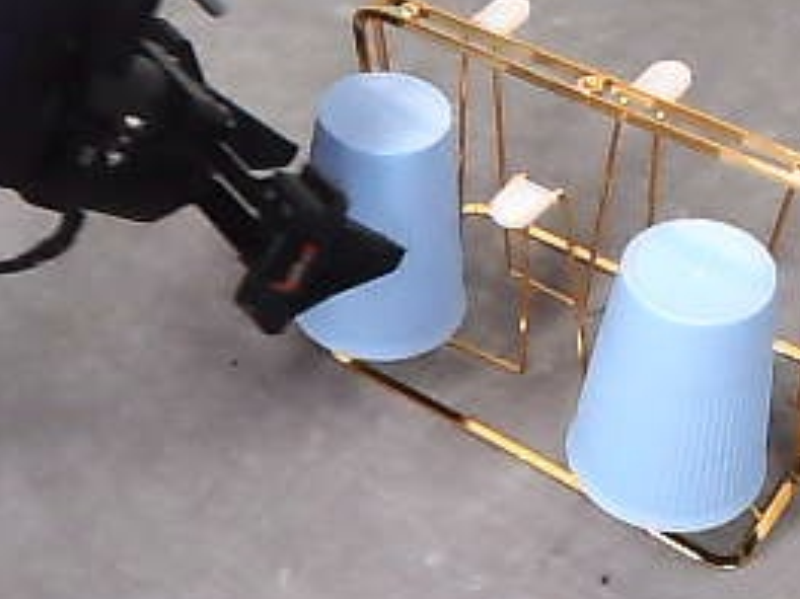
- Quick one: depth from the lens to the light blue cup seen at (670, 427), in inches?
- 19.9 inches.
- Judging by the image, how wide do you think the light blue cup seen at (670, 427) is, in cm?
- 6.8 centimetres.
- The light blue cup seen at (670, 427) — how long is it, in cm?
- 12.2 centimetres.
